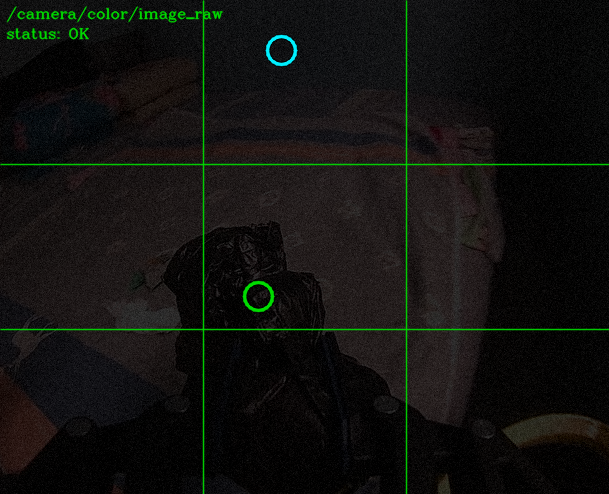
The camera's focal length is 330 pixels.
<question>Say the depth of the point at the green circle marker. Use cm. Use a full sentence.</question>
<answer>The point at the green circle marker lies at roughly 11.7 cm from the camera.</answer>
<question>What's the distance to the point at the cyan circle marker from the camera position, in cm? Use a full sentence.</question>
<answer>The distance between the lens and the point at the cyan circle marker is 161.9 cm.</answer>
